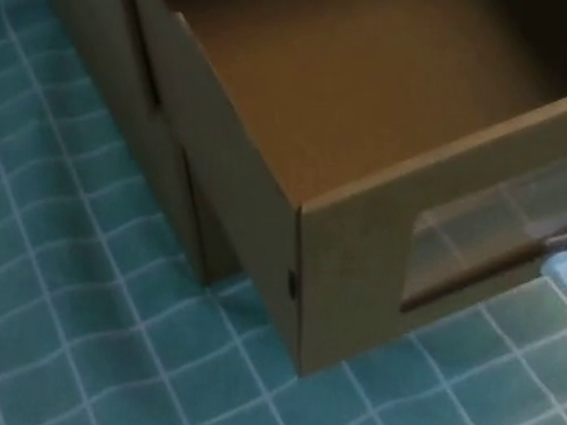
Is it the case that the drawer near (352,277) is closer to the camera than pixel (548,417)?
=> yes
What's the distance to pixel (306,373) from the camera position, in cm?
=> About 41.7 cm.
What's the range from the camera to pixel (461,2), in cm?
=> 54.3 cm, roughly.
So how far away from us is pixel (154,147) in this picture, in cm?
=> The depth is 56.1 cm.
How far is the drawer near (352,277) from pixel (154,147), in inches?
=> 8.9 in or so.
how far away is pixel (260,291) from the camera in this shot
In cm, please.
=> Close to 43.3 cm.
